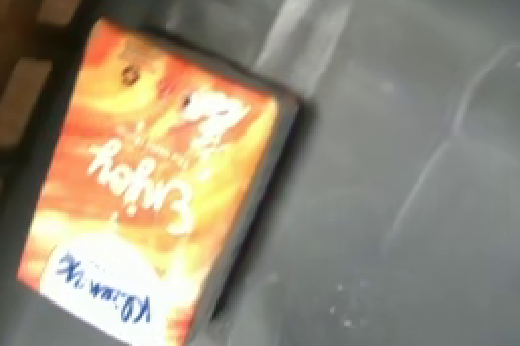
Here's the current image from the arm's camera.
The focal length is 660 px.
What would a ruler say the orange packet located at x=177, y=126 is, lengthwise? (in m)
0.08m.
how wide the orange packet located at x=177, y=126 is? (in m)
0.05m.
